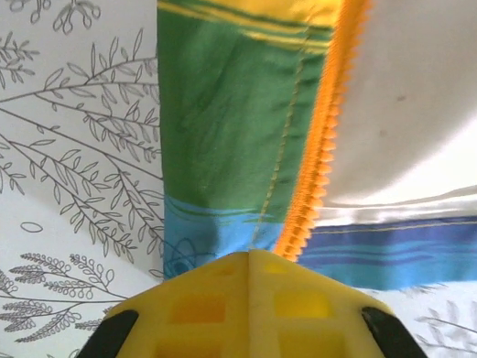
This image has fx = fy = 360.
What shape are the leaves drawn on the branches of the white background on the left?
They are small, narrow ovals, many with pointed tips.
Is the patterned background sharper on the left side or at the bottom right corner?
On the left side
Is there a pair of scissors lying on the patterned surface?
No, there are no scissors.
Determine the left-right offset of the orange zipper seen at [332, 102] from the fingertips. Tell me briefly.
Around 2.4 centimetres to the right.
